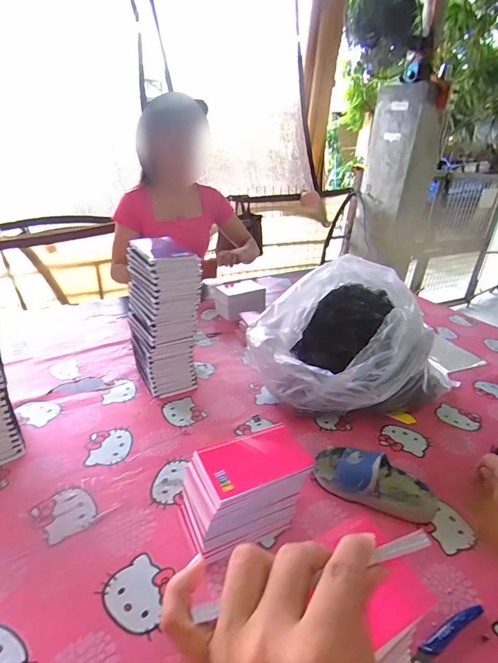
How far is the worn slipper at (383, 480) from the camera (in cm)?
54.4
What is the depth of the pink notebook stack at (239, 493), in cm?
47.3
